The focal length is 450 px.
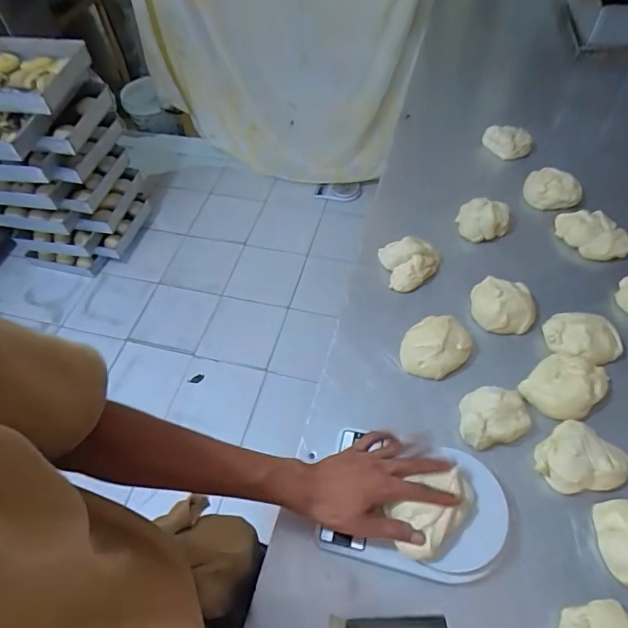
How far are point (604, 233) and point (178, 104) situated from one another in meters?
2.200

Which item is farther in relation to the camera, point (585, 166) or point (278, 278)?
point (278, 278)

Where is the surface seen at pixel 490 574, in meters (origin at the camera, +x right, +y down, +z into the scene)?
(0.199, 0.293, 0.503)

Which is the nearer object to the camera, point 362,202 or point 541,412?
point 541,412

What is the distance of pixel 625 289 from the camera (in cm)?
72.2

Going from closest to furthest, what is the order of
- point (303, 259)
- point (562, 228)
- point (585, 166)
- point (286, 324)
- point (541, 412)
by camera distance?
point (541, 412) → point (562, 228) → point (585, 166) → point (286, 324) → point (303, 259)

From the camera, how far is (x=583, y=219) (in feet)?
2.620

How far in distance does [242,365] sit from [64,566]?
1484 mm

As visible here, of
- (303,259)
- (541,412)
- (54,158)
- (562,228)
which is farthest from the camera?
(303,259)

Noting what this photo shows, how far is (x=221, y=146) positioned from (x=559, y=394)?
7.313 ft

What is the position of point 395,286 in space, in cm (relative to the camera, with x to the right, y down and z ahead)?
(13.8, -4.6, 75.8)

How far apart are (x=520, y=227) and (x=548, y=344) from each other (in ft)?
0.872

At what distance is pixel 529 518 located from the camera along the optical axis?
0.563 m

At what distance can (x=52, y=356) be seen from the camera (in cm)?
35.3

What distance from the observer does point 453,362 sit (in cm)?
65.8

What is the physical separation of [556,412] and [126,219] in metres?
1.976

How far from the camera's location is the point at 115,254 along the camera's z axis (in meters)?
2.041

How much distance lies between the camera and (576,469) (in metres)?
0.550

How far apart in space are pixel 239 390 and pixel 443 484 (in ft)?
4.073

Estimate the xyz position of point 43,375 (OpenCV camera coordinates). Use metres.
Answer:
(-0.203, 0.046, 0.335)

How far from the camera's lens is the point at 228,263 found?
6.839ft

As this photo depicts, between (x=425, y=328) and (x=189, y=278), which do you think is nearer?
(x=425, y=328)

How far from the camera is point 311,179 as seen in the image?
93.68 inches
